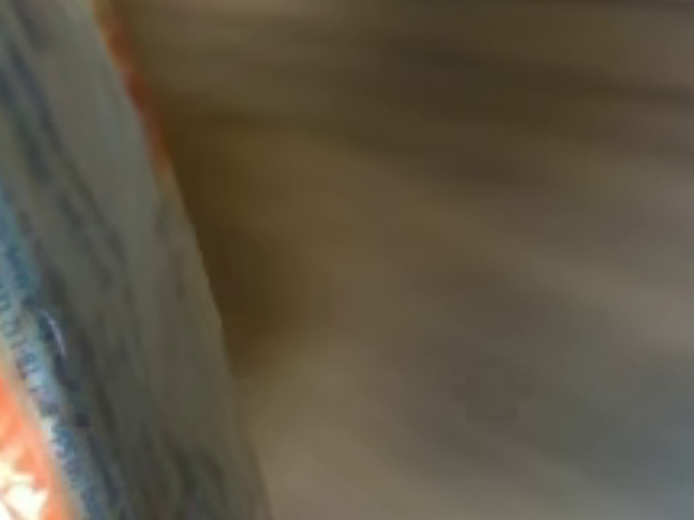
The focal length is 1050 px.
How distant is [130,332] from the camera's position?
83mm

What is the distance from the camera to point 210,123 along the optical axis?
7.05 inches

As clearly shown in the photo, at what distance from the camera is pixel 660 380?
131 millimetres

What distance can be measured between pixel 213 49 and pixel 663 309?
84 mm

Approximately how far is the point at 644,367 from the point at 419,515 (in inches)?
2.05

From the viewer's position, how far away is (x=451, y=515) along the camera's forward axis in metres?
0.164

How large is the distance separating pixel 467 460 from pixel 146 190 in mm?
84

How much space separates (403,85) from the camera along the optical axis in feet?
0.482

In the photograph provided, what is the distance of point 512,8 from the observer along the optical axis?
0.430 ft

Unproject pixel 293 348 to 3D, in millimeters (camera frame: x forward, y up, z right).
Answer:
(181, -15, -10)

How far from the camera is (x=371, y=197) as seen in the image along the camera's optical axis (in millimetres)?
157

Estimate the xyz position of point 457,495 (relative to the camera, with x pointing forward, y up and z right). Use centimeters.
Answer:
(16.2, -3.6, 1.6)

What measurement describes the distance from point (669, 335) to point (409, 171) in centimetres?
4.2

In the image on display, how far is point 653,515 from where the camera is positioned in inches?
5.43

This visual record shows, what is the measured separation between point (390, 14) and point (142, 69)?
0.204 ft

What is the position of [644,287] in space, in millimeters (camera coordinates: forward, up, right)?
(130, -3, 34)

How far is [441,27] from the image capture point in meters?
0.139
